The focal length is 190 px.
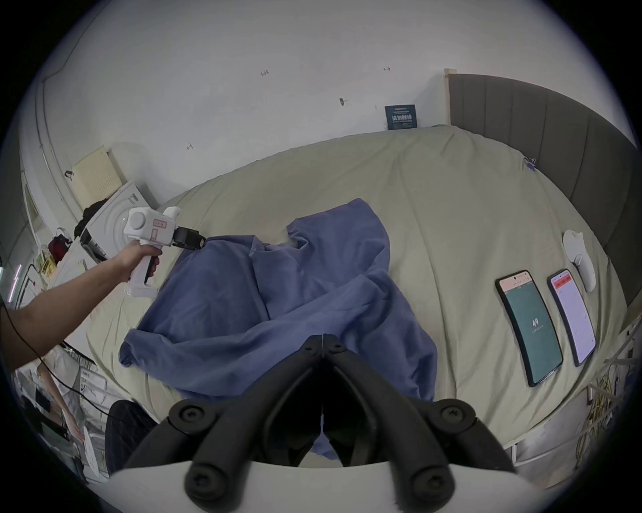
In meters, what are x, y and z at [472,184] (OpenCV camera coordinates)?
(0.349, -0.167, 0.326)

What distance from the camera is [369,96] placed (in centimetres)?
73.9

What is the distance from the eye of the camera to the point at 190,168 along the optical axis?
3.333 feet

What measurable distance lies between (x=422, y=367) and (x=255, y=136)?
3.926 feet

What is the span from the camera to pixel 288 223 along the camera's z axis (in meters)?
0.396

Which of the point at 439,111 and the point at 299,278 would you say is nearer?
the point at 299,278

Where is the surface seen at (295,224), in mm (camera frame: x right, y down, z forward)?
(-49, -61, 359)

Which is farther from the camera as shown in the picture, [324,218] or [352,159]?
[352,159]

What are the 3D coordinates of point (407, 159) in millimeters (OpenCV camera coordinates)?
(247, -278, 463)

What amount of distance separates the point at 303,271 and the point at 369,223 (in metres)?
0.135

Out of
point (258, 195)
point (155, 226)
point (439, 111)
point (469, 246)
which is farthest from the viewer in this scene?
point (439, 111)

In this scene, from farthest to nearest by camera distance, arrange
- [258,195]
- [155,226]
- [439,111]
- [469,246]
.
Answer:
1. [439,111]
2. [258,195]
3. [155,226]
4. [469,246]

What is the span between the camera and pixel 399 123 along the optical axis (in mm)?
825

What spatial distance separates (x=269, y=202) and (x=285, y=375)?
1.580ft

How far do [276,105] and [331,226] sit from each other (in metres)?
0.921

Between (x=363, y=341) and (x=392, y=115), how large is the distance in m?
1.107

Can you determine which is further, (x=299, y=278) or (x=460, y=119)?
(x=460, y=119)

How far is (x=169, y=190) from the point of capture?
1129 millimetres

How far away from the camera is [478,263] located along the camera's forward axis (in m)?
0.220

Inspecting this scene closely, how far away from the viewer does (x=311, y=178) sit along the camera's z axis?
0.523m

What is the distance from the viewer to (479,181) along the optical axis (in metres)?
0.324

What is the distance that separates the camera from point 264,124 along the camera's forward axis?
856 millimetres

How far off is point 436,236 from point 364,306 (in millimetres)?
180
